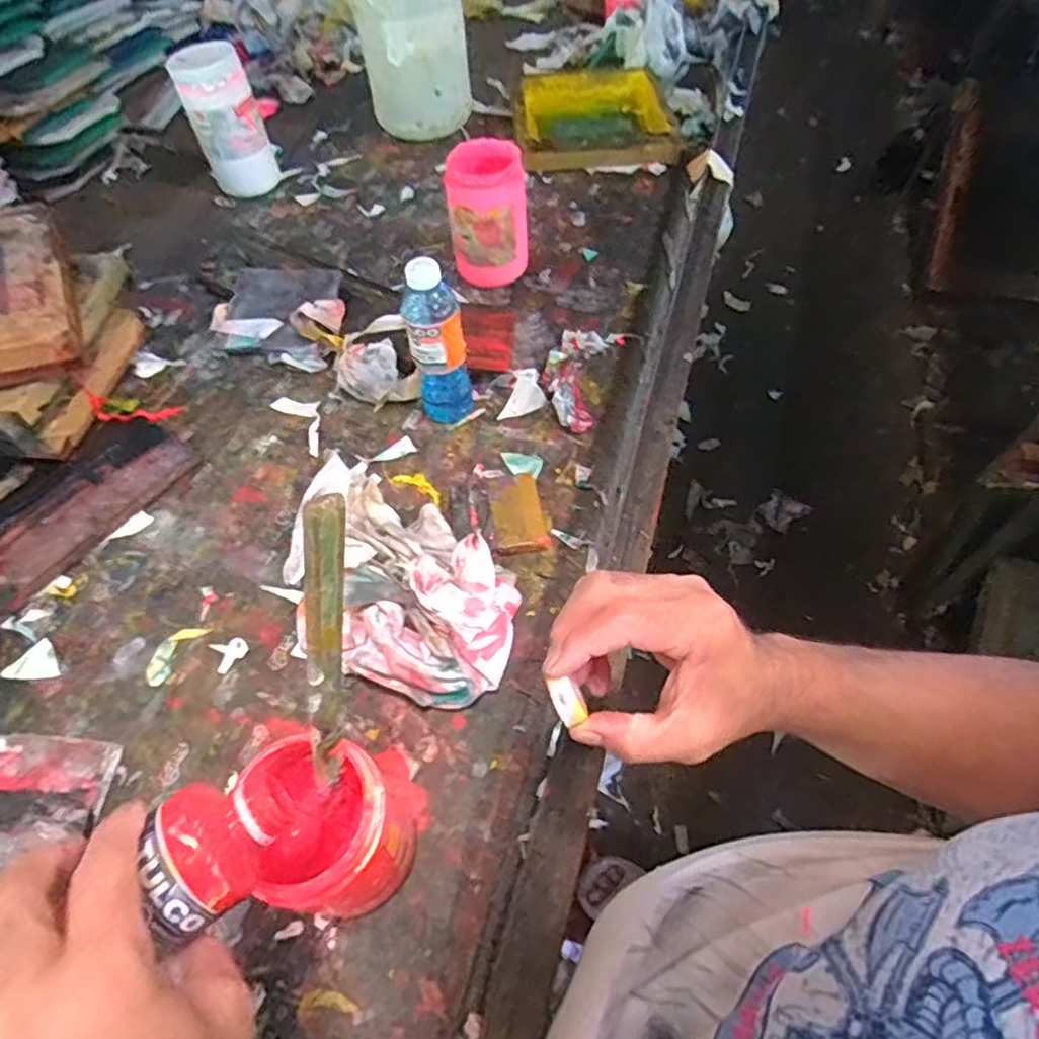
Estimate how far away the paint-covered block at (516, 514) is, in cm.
64.8
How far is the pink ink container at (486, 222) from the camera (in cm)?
81.5
